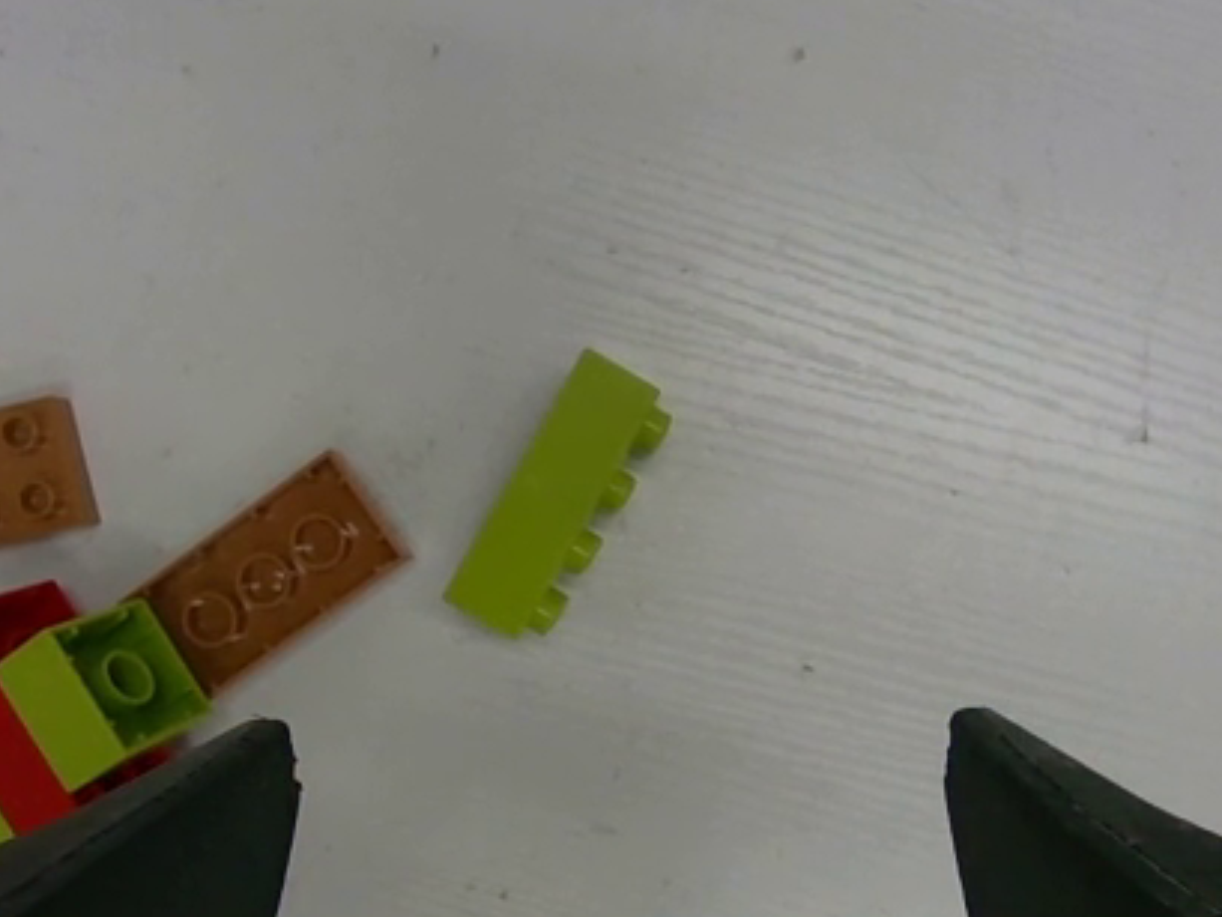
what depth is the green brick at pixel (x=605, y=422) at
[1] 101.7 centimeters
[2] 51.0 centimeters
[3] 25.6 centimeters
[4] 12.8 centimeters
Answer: 3
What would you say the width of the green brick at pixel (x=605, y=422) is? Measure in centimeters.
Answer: 1.9 centimeters
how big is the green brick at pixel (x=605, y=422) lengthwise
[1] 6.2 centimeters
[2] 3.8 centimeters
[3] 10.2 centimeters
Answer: 1
